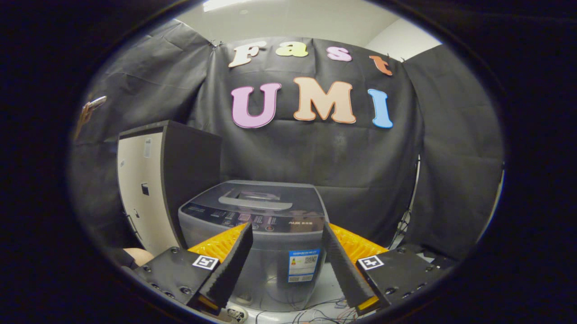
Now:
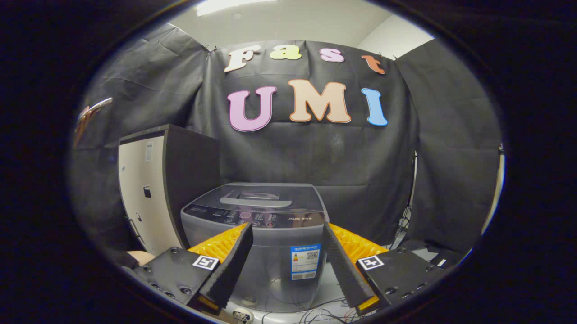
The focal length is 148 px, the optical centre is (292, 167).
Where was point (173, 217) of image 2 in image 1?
[171, 215]
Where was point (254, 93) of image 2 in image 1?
[258, 90]
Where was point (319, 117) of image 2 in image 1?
[323, 116]
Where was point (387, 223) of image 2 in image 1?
[386, 226]
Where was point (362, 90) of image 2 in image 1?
[369, 90]
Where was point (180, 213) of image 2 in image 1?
[178, 212]
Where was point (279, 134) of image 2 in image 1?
[282, 132]
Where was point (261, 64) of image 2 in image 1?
[266, 60]
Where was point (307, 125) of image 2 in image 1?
[311, 124]
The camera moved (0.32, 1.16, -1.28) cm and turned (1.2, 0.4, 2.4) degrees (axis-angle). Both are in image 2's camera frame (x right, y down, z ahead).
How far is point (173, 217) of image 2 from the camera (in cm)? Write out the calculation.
Same point in image 1: (171, 215)
Lens distortion: too large to triangulate
Depth by eye ≈ 25.9 cm
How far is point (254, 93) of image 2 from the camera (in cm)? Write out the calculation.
Same point in image 1: (258, 90)
Lens distortion: too large to triangulate
Depth by eye ≈ 73.6 cm
